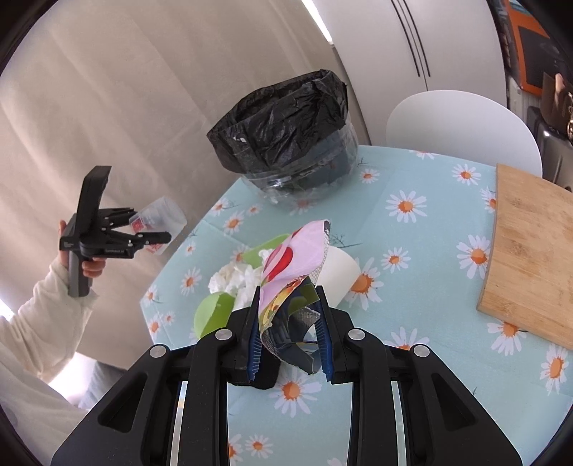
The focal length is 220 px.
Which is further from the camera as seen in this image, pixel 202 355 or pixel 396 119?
pixel 396 119

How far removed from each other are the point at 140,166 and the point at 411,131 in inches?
29.90

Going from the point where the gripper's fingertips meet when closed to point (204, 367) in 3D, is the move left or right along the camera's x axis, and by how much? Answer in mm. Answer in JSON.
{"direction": "left", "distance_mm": 26}

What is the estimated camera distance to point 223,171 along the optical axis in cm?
77.3

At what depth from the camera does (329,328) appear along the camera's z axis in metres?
0.079

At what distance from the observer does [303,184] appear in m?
0.332

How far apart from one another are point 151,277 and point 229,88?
2.457ft

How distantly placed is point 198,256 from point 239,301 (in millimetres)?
258

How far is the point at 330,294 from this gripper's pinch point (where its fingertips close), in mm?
103

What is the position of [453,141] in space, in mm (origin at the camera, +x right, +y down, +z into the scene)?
(365, -210, 341)

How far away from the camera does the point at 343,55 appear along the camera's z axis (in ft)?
3.174

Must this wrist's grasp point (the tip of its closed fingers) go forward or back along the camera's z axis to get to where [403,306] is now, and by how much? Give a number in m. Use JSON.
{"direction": "forward", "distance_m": 0.085}

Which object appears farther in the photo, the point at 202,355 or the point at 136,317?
the point at 136,317

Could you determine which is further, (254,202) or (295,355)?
(254,202)

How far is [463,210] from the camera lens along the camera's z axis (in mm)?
234

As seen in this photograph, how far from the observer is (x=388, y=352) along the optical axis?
65 millimetres

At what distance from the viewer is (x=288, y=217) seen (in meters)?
0.393

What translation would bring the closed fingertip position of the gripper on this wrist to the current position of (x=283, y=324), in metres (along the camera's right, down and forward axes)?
(-0.002, 0.002, -0.035)

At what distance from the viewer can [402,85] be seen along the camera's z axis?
92.1 centimetres

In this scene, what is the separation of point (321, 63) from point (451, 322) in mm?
1296

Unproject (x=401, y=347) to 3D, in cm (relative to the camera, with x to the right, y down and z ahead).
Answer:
(12.2, 11.5, 18.8)

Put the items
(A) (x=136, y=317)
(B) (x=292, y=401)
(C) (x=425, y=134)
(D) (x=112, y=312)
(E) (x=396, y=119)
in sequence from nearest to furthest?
(B) (x=292, y=401), (C) (x=425, y=134), (E) (x=396, y=119), (D) (x=112, y=312), (A) (x=136, y=317)

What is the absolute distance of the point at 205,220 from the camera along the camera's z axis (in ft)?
1.770

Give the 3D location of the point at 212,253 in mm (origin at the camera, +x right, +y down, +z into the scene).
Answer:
(-153, 31, 439)

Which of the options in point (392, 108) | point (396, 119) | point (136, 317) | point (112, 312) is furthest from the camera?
point (392, 108)

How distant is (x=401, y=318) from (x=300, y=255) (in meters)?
0.178

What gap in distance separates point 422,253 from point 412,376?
0.227m
